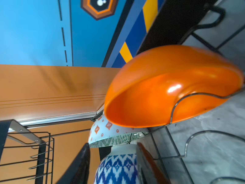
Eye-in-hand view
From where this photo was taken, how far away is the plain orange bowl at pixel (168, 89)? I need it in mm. 125 mm
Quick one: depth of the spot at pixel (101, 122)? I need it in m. 0.170 m
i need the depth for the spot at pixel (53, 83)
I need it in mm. 264 mm
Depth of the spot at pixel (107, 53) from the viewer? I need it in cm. 20.5 cm
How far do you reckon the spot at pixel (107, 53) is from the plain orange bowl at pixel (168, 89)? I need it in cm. 13.5 cm
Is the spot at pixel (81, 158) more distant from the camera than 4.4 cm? yes
